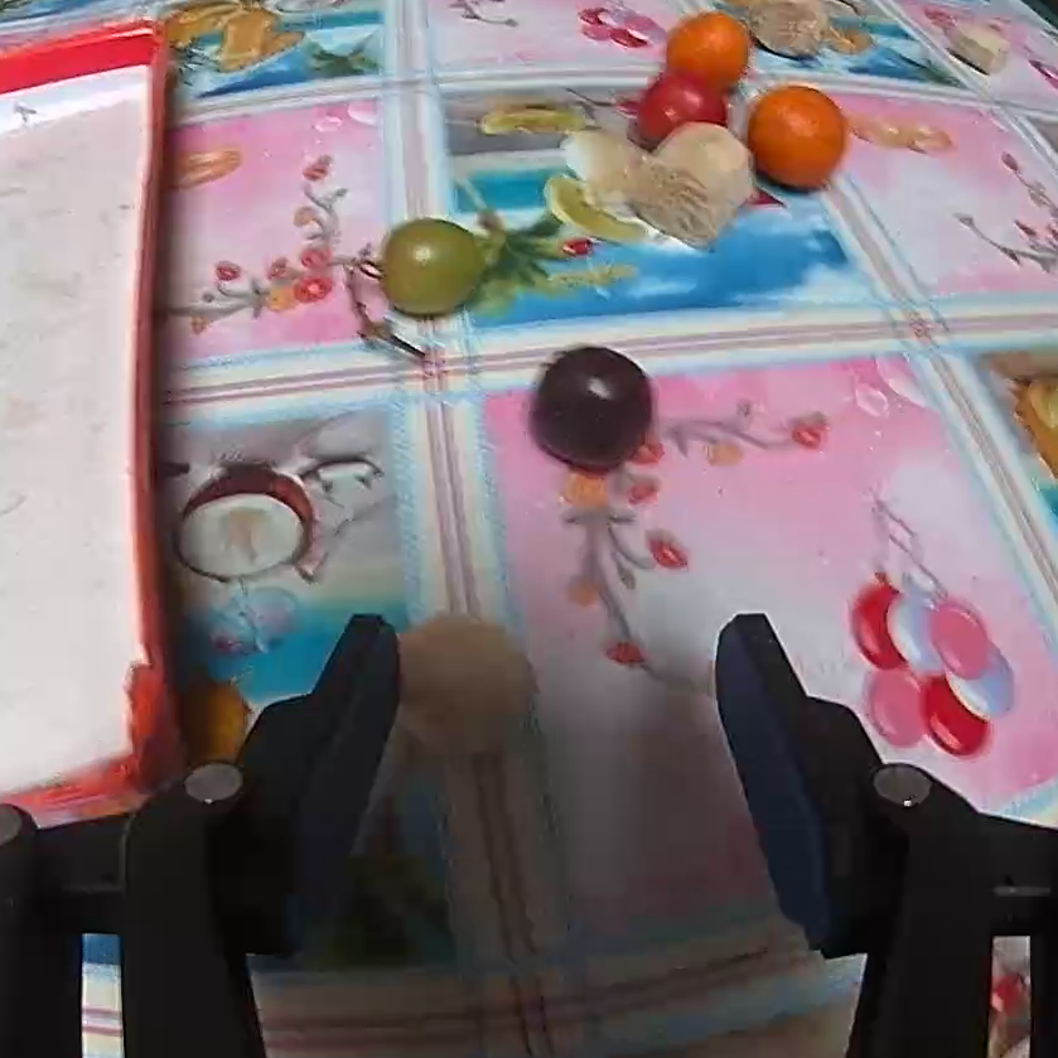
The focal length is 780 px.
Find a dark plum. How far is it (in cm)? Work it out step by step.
Location: (593, 406)
Edge pixels: (559, 460), (625, 355)
Apparent span = √((625 − 559)² + (460 − 355)²) = 124 px
True span ≈ 2.7 cm
Depth = focal length × true span ÷ apparent span = 780 × 2.7 ÷ 124 = 17.0 cm
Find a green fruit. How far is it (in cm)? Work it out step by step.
Location: (429, 267)
Edge pixels: (378, 267), (484, 267)
Apparent span = 484 − 378 = 106 px
True span ≈ 2.7 cm
Depth = focal length × true span ÷ apparent span = 780 × 2.7 ÷ 106 = 19.9 cm
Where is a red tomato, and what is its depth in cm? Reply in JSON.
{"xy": [681, 107], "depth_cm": 23.2}
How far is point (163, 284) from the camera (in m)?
0.20
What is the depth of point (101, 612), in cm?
14.2
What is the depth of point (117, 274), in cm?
20.2
